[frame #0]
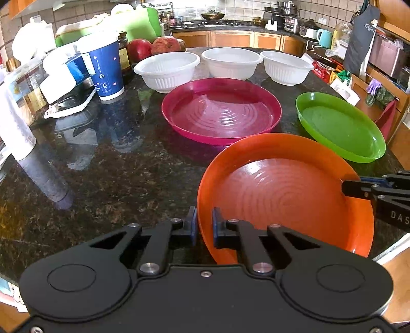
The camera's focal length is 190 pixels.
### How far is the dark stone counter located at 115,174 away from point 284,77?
Straight line: 369 mm.

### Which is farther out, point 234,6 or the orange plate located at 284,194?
I think point 234,6.

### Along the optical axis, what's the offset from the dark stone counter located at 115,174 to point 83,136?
Point 83,136 is farther by 55 mm.

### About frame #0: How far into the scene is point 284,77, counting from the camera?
Approximately 354 mm.

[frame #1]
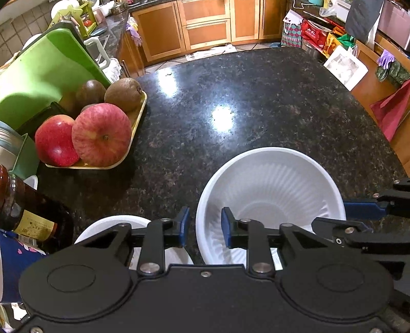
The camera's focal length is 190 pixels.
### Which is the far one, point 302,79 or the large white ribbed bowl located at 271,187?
That's point 302,79.

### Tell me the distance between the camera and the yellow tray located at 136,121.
The depth is 270 mm.

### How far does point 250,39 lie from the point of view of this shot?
Depth: 2114 mm.

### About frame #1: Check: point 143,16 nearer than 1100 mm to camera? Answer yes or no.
no

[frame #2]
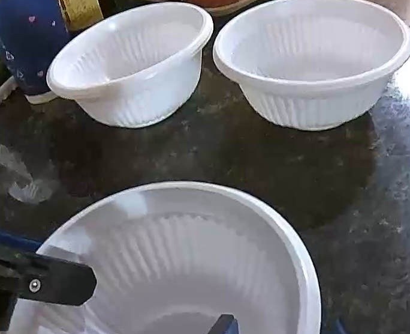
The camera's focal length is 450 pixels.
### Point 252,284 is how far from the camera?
The depth is 170 mm.

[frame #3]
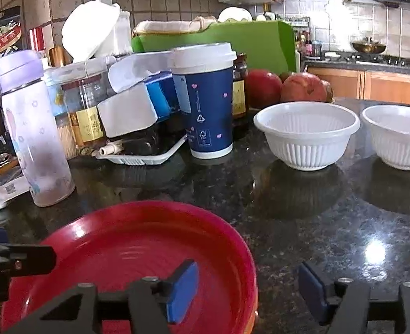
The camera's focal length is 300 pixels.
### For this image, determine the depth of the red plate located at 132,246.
It's about 248 mm away.

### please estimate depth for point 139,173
About 397 mm from the camera.

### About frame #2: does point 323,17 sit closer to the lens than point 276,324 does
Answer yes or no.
no

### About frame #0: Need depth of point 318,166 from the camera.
I'd say 203 mm.

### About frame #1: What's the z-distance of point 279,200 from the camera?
Point 279,200 sits about 181 mm away.

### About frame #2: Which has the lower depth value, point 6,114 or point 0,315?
I'd say point 0,315.

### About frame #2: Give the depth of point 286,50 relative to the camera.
Its depth is about 330 mm.

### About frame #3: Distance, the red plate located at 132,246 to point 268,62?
Close to 565 mm.

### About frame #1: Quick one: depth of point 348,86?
Point 348,86 sits about 1003 mm away.

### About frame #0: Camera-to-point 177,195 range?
Point 177,195 sits about 199 mm away.

